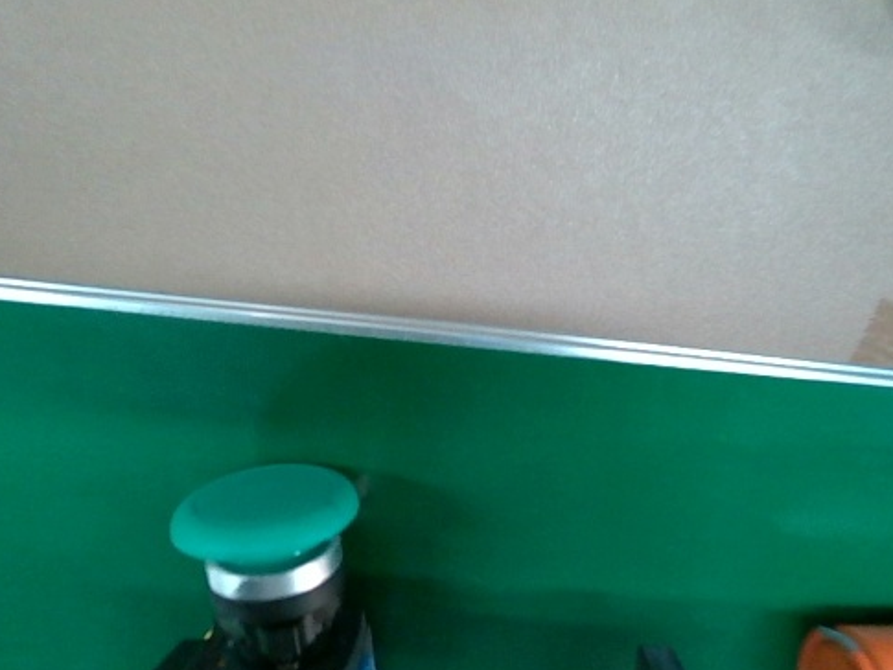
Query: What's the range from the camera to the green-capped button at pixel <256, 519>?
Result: about 15.4 cm
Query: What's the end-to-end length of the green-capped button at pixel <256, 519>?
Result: about 3.9 cm
